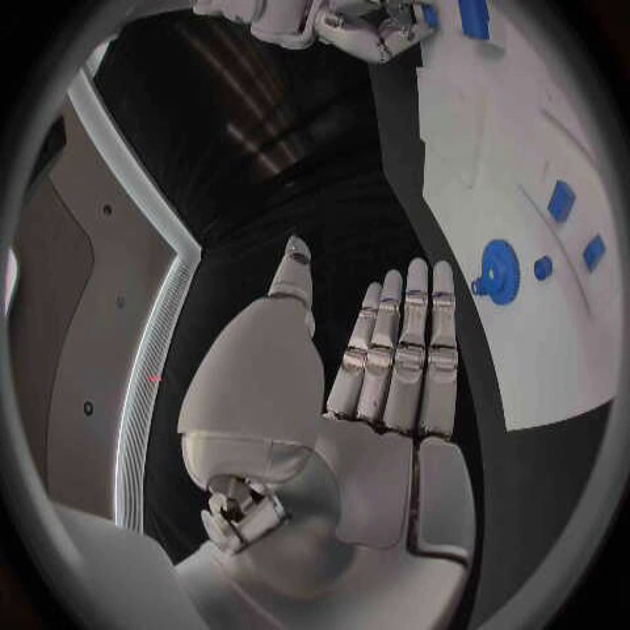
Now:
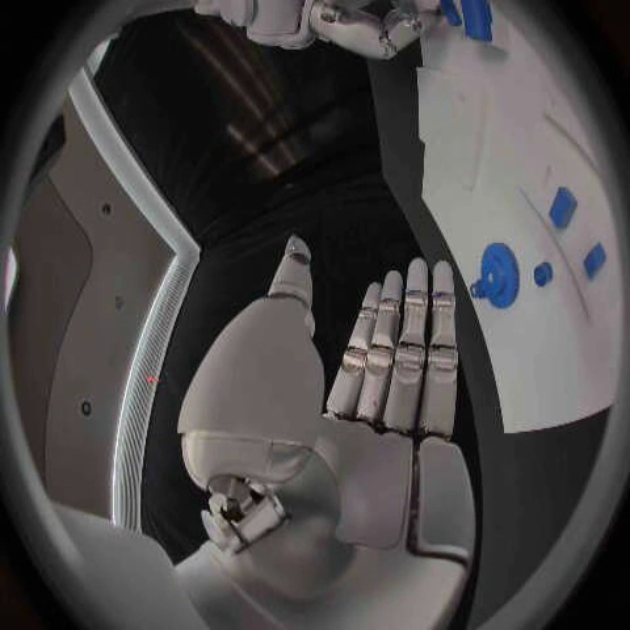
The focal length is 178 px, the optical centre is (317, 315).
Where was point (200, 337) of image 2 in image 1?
[201, 337]
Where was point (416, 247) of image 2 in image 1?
[417, 246]
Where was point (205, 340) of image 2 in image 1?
[206, 340]
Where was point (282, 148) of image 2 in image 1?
[283, 147]
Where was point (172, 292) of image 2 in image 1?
[173, 291]
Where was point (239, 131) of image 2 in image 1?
[239, 131]
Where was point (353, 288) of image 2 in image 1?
[353, 287]
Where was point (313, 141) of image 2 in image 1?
[313, 140]
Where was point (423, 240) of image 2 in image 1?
[423, 239]
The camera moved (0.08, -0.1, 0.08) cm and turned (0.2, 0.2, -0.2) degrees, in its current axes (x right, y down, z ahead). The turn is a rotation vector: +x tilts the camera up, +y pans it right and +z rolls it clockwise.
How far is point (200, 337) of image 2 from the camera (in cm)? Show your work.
In image 1: (201, 337)
Lens distortion: too large to triangulate
Depth ≈ 113.4 cm
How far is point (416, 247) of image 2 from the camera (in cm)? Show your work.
In image 1: (417, 246)
Lens distortion: too large to triangulate
Depth ≈ 74.3 cm
